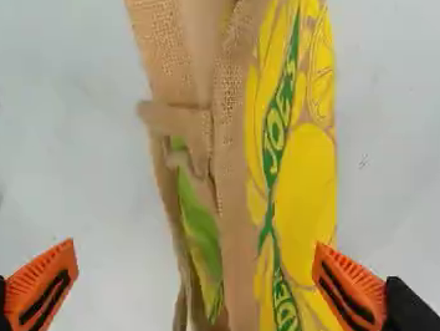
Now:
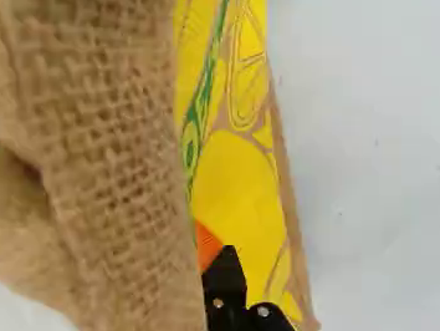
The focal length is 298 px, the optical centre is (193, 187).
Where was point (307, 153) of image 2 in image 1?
hidden
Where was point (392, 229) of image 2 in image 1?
[420, 160]
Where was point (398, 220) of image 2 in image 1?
[423, 149]
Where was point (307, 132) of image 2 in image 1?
hidden
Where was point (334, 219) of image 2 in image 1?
[356, 169]
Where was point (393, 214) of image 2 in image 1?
[416, 145]
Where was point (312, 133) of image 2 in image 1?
hidden
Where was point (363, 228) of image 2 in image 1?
[389, 168]
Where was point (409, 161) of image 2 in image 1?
[413, 86]
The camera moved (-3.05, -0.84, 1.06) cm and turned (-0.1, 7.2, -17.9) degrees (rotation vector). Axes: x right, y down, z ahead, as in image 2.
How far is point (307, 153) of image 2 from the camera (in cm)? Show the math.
Same point in image 1: hidden, so can't triangulate
Depth by eye: about 39.1 cm
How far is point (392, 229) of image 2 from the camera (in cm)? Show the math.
Same point in image 1: (420, 160)
Lens distortion: small
With the camera's turn undone = (420, 160) rotated by (0.1, -7.2, 17.9) degrees = (364, 222)
Disparity in x = 364 - 392 = -28 px
Pixels from centre = 364 - 193 = 171 px
Depth = (focal length * move right - pixels from centre * move ahead) / disparity = (298 * (-3.05) - 171 * 1.06) / (-28) = (-908.9 - 181.26) / (-28) = -1090.16 / (-28) = 38.9 cm
